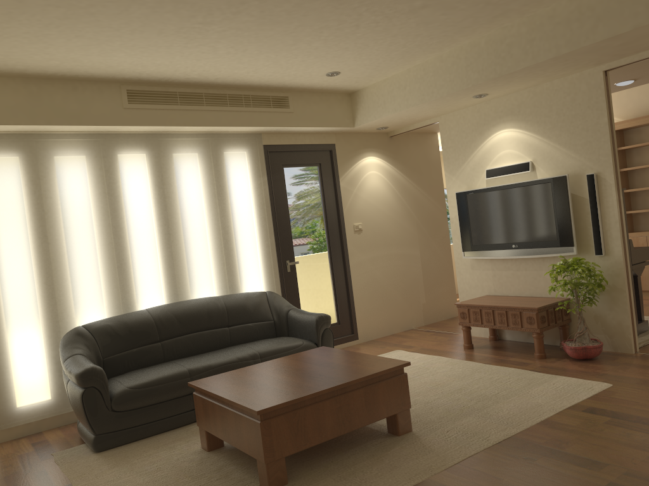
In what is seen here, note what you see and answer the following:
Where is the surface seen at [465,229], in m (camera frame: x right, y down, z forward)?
(1.58, -0.15, 6.31)

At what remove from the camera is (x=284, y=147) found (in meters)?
6.43

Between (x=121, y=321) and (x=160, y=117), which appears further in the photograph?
(x=160, y=117)

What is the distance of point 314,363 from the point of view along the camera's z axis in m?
4.11

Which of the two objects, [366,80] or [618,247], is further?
[366,80]

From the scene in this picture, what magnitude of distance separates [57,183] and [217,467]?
296 cm

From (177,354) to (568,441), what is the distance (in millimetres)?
3299

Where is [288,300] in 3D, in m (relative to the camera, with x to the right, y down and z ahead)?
(-0.41, 0.66, 6.39)

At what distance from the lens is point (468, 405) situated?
4.23 meters

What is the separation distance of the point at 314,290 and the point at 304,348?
149 centimetres

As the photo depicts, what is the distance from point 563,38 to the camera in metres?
4.43

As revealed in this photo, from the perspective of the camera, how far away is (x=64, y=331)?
16.4ft

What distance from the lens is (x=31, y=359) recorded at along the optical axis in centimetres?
484

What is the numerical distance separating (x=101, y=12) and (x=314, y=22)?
1496 mm

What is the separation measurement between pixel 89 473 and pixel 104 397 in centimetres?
57

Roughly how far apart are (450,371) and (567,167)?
7.34 feet

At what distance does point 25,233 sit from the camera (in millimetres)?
4857

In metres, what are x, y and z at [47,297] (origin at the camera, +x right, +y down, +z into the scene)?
(-2.43, 0.48, 4.93)

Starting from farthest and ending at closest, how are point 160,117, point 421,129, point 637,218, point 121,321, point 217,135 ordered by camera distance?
point 637,218
point 421,129
point 217,135
point 160,117
point 121,321

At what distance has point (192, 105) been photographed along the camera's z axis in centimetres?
549

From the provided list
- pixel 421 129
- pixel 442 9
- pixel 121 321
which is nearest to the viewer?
pixel 442 9

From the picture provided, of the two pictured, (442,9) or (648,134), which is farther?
(648,134)

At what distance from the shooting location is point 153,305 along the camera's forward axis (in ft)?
17.9
